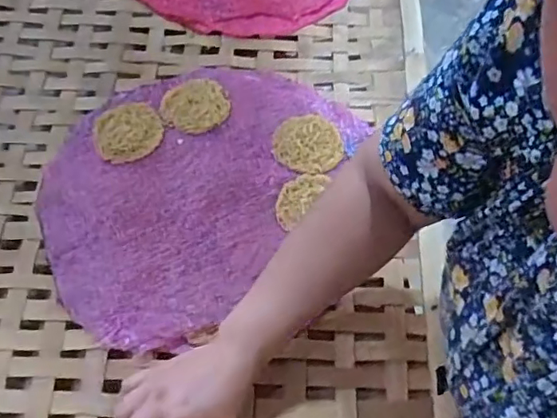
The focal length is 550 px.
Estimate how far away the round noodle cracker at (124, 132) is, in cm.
62.8
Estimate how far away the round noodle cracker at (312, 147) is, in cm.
62.2
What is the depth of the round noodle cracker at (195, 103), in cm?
64.5
